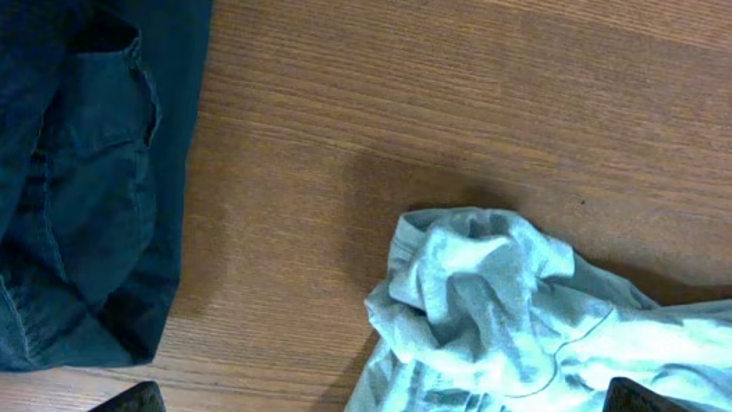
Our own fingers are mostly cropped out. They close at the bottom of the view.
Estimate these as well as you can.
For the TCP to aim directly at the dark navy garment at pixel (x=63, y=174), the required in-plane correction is 15 cm to the left and 1 cm up.
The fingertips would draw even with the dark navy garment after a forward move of 12 cm.
